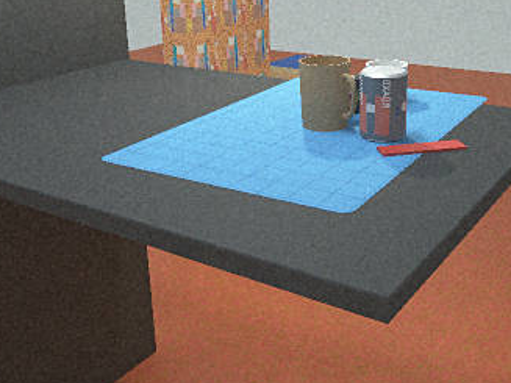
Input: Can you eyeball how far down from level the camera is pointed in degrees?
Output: 22°
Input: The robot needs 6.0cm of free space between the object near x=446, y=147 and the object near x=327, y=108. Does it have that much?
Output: Yes
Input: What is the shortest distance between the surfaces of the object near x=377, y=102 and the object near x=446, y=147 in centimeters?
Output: 2.1cm
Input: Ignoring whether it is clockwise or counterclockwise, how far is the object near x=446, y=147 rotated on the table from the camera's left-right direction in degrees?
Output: 9°
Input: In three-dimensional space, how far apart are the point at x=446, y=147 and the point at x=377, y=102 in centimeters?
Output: 12.4cm
